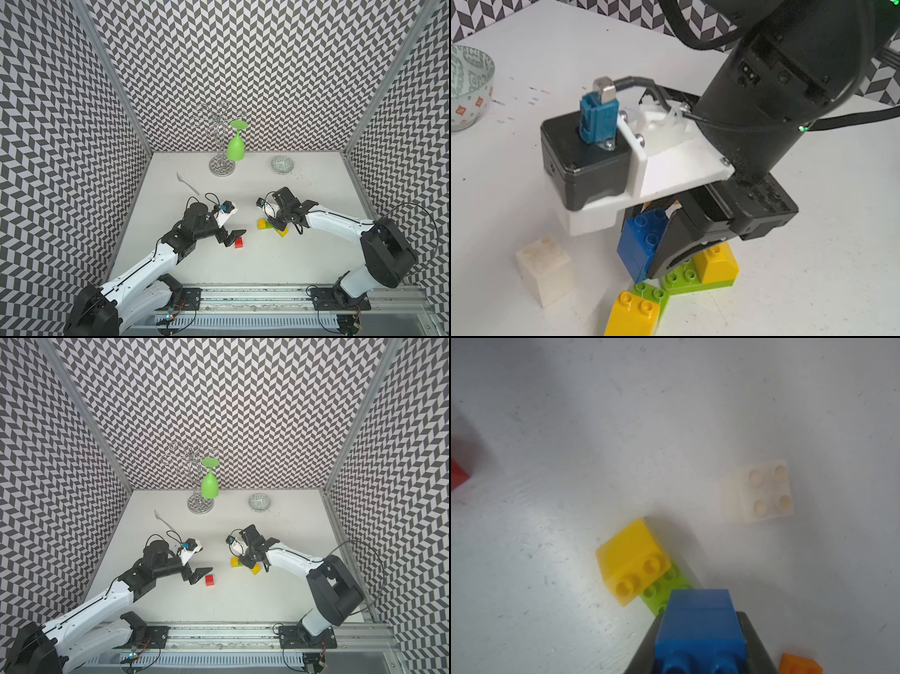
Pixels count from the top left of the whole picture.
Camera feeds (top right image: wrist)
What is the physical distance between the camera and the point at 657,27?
2.542ft

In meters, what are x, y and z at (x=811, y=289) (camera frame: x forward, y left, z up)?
(0.330, -0.115, -0.101)

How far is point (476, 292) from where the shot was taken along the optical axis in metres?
0.268

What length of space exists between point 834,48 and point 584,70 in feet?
1.386

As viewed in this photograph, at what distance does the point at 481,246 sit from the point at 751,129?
0.803ft

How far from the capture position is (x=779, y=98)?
0.199 metres

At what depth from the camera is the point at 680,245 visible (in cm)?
22.6

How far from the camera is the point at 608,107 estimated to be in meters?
0.158

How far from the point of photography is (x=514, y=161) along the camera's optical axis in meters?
0.388

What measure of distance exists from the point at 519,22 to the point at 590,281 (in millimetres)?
498

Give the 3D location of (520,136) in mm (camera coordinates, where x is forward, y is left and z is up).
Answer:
(420, 180, 32)

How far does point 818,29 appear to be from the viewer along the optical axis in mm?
184

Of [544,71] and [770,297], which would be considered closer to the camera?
[770,297]

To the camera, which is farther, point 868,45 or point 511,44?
point 511,44

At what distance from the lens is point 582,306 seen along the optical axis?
0.277 m

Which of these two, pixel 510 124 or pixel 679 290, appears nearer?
pixel 679 290

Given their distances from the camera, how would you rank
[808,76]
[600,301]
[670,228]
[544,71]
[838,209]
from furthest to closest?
[544,71]
[838,209]
[600,301]
[670,228]
[808,76]

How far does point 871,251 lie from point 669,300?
8.06 inches

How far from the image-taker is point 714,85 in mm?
215

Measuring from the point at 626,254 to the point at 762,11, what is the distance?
0.180 m

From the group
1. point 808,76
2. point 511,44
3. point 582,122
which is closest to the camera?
point 582,122

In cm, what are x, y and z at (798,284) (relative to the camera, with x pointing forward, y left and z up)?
(33.1, -10.5, -9.7)

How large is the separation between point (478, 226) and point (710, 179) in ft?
0.763
